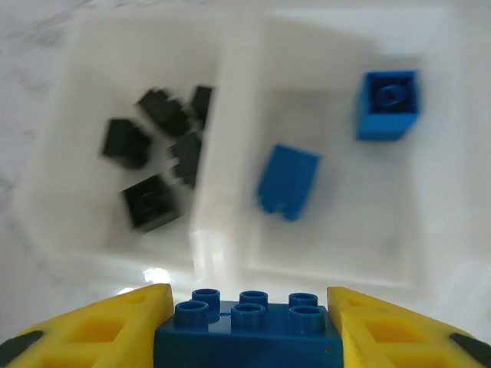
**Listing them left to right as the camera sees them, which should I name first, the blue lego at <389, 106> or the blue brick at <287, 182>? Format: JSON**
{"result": "the blue brick"}

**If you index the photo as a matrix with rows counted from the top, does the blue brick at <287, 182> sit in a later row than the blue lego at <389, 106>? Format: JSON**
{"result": "yes"}

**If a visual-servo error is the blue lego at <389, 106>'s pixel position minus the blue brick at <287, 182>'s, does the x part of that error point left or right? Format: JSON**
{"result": "right"}

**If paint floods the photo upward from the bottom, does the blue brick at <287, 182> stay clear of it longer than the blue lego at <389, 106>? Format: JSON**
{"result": "no"}

